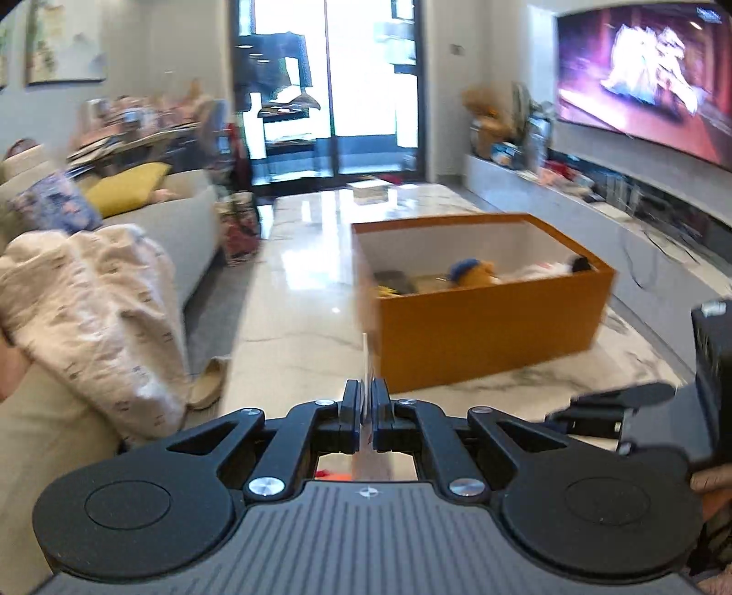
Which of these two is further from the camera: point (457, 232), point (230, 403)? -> point (457, 232)
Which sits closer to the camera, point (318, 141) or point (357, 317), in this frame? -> point (357, 317)
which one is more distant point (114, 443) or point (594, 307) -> point (114, 443)
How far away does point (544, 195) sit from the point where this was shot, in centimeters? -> 168.6 centimetres
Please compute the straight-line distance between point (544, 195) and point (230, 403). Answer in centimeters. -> 191.6 centimetres
